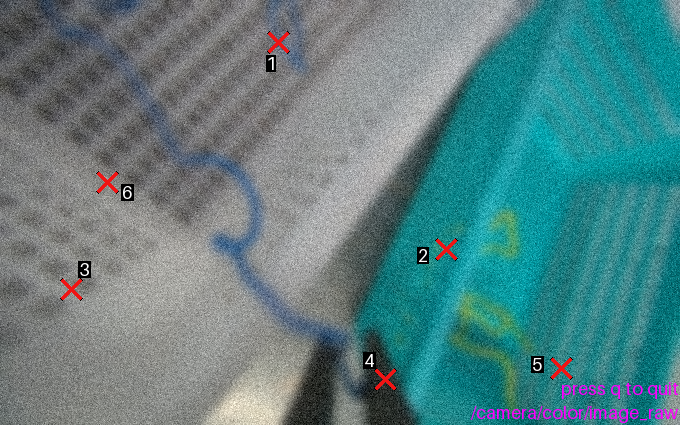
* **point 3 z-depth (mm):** 83
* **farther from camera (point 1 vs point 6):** point 1
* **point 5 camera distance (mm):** 234
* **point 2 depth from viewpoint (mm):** 127
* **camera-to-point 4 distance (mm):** 69
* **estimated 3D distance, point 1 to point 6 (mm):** 132
